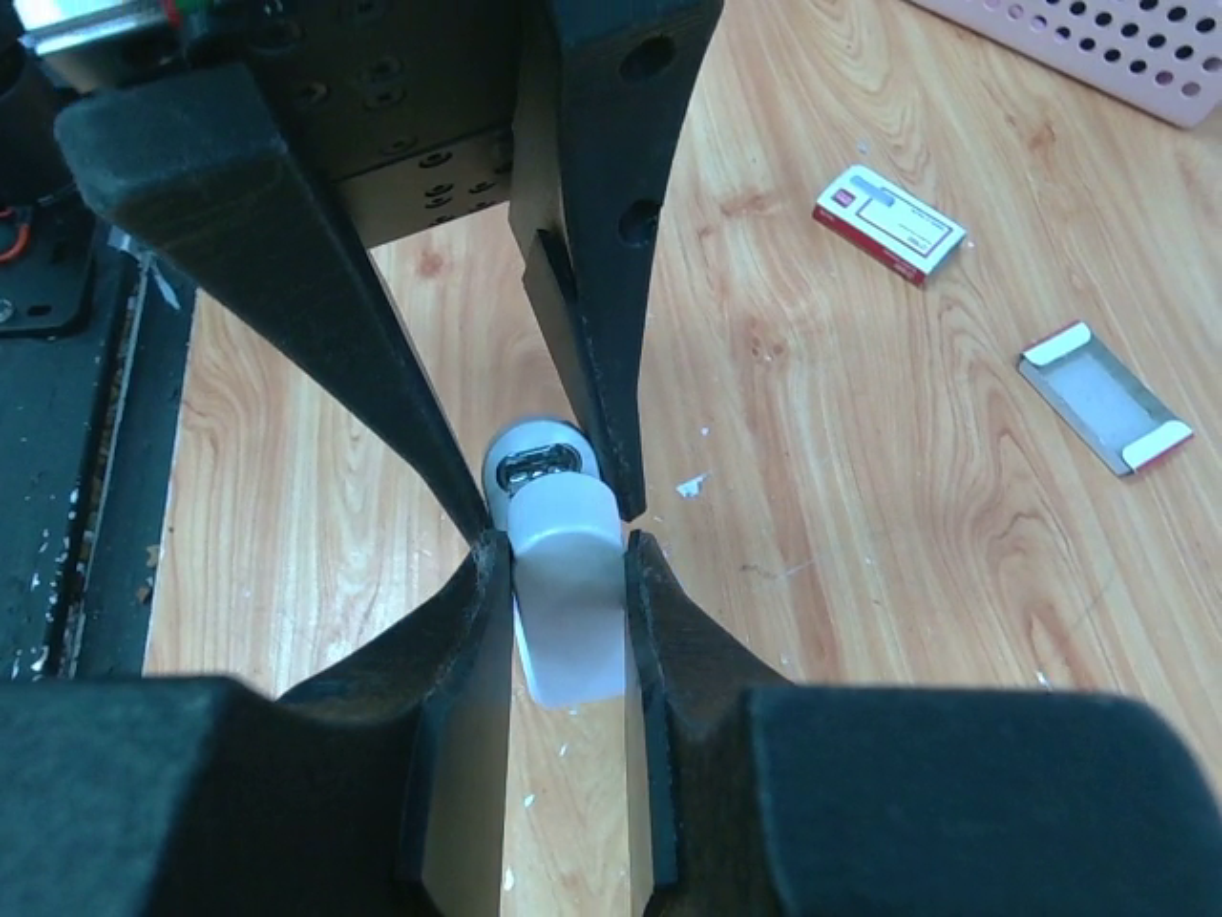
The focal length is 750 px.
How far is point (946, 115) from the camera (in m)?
0.429
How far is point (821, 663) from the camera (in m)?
0.294
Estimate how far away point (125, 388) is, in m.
0.359
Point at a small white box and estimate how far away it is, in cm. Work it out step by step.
Location: (871, 211)
Edges: (831, 185), (943, 258)
Size in pixels = sqrt((943 - 831)^2 + (258 - 185)^2) = 134 px
True size ≈ 6.9 cm
Distance from the camera = focal length * true size / size in pixels = 750 * 6.9 / 134 = 38.6 cm
